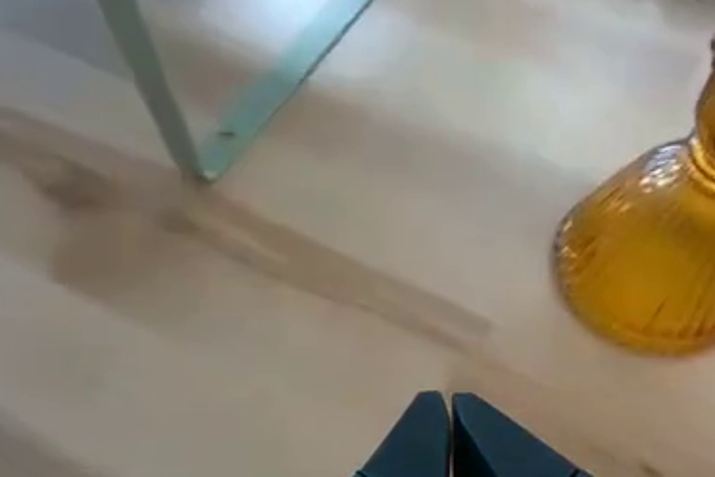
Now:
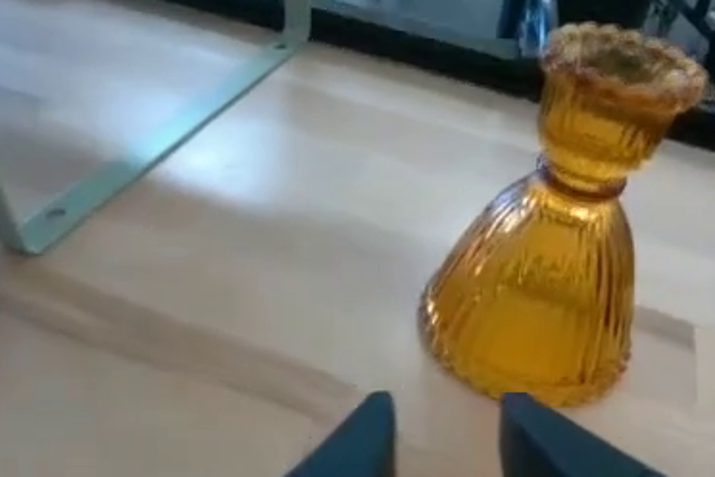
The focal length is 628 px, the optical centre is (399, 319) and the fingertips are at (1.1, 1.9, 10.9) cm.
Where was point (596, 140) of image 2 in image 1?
out of view
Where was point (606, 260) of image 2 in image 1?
out of view
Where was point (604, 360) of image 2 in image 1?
out of view
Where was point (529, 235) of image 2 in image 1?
[674, 195]
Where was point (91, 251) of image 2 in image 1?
[258, 174]
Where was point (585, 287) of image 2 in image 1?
out of view
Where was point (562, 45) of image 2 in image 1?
out of view
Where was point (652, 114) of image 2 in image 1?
out of view
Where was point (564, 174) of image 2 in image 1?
[713, 154]
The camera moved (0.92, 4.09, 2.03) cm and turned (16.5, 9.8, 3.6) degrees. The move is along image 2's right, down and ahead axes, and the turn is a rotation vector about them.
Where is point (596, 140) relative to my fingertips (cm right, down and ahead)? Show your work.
Same point in image 1: out of view, so can't triangulate
Depth: about 14.5 cm
Right of the camera = (x - centre x) * depth / focal length = (596 - 399) * 14.5 / 628 = 4.5 cm
Down from the camera = (y - centre y) * depth / focal length = (140 - 319) * 14.5 / 628 = -4.1 cm
From the fingertips = (right, down, depth) - fingertips = (4.5, -4.1, 14.5) - (1.1, 1.9, 10.9) = (3.4, -6.0, 3.6) cm
Would the fingertips close on that exact spot? no
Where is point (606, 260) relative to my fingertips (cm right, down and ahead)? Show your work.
Same point in image 1: out of view, so can't triangulate
Depth: about 17.1 cm
Right of the camera = (x - centre x) * depth / focal length = (606 - 399) * 17.1 / 628 = 5.6 cm
Down from the camera = (y - centre y) * depth / focal length = (260 - 319) * 17.1 / 628 = -1.6 cm
From the fingertips = (right, down, depth) - fingertips = (5.6, -1.6, 17.1) - (1.1, 1.9, 10.9) = (4.5, -3.5, 6.2) cm
Would the fingertips close on that exact spot? no
